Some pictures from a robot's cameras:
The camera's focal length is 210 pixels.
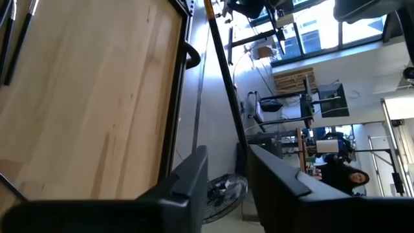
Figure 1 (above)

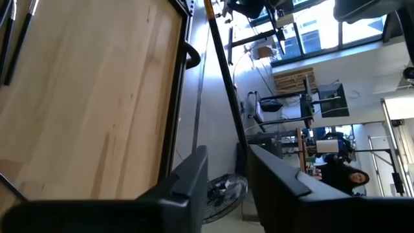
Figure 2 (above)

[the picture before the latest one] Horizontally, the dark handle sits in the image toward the left.
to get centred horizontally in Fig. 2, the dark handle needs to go right.
